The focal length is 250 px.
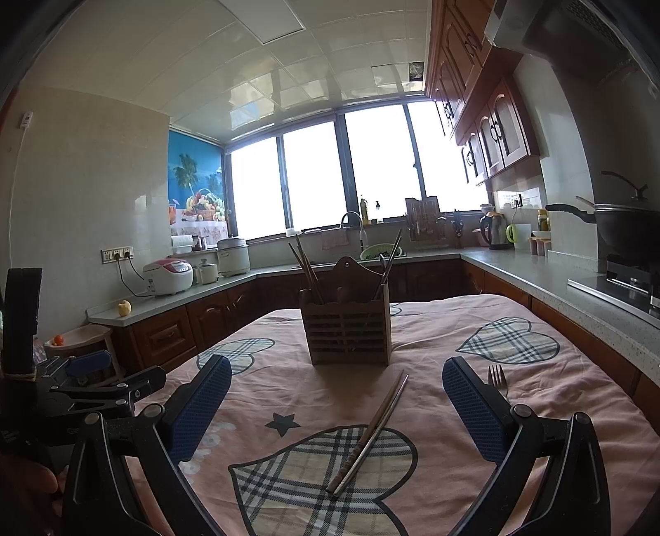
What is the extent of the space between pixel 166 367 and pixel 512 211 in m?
2.490

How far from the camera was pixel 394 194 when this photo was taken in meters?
2.197

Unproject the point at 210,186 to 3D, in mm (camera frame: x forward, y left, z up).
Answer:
(2250, 1283, 982)

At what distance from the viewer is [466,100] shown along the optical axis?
3.386ft

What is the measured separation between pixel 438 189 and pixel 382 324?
2109 mm

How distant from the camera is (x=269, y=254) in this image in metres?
2.436

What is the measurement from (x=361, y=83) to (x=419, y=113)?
2.140 feet

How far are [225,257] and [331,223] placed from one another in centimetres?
105.3

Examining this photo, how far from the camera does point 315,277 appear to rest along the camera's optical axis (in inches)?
19.40

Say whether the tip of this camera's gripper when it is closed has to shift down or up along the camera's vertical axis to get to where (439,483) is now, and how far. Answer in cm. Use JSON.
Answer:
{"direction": "down", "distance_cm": 14.8}

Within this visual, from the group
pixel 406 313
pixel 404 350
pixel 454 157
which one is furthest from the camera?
pixel 454 157

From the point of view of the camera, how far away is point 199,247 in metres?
1.938

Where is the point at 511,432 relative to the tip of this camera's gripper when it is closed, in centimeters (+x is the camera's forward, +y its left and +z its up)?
(-7.6, -5.3, -0.9)

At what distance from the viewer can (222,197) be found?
2.444 m

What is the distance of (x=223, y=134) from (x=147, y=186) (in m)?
1.250

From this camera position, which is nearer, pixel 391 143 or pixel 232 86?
pixel 232 86

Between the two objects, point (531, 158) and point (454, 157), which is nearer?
point (531, 158)

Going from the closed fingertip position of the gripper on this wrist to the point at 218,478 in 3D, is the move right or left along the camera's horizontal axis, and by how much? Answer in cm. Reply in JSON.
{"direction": "left", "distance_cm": 12.6}

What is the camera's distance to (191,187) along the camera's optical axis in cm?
197.9

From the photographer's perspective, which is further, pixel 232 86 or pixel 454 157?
pixel 454 157

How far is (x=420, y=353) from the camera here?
0.433 metres

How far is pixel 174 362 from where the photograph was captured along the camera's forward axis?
1036mm

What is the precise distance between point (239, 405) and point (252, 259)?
232.3 cm

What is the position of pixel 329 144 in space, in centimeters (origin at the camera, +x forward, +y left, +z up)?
(224.4, 5.3, 136.7)

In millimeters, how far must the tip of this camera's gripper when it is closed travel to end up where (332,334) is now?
311

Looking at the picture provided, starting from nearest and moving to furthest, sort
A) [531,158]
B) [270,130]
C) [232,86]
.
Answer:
[531,158] < [232,86] < [270,130]

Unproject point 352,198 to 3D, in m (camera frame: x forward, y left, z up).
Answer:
(2.282, -0.158, 0.789)
